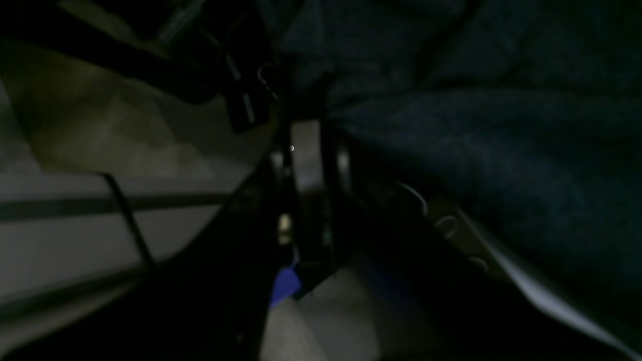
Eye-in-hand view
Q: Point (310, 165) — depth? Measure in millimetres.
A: 98 mm
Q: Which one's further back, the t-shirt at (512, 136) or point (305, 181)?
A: The t-shirt at (512, 136)
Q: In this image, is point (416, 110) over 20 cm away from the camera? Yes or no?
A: No
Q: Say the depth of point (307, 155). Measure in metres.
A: 0.098 m
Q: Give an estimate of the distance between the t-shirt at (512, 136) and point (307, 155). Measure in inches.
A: 3.4 in
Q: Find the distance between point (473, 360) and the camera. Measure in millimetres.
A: 37 mm
